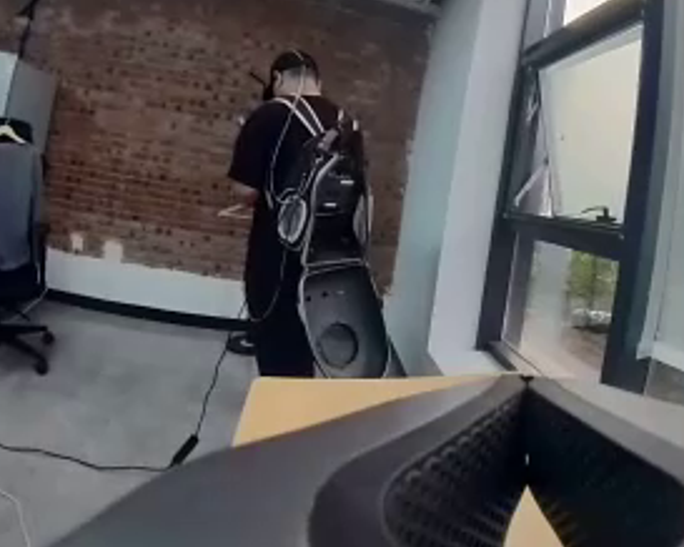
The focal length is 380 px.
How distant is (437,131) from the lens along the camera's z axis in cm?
201.4

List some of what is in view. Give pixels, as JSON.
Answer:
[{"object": "tabletop", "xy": [347, 405]}]

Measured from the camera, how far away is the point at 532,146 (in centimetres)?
157.6

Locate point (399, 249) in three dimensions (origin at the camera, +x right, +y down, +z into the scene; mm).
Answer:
(403, -166, 2776)

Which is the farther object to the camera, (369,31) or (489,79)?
(369,31)

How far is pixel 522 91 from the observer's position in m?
1.51

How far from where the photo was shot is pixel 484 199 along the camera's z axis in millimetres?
1679

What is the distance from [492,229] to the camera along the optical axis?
5.622 ft

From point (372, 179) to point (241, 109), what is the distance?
1027 mm

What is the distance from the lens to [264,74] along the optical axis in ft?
8.39

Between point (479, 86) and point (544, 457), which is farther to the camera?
point (479, 86)

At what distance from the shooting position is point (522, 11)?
4.762 ft

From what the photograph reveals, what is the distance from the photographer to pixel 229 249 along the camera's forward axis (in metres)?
2.84

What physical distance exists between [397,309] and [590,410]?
2.61 meters

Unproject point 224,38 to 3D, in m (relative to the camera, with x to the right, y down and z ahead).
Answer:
(-0.935, -1.530, 2.493)

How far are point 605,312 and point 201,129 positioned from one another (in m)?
2.67

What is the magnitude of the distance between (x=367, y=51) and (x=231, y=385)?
2315mm

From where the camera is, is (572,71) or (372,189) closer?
(572,71)
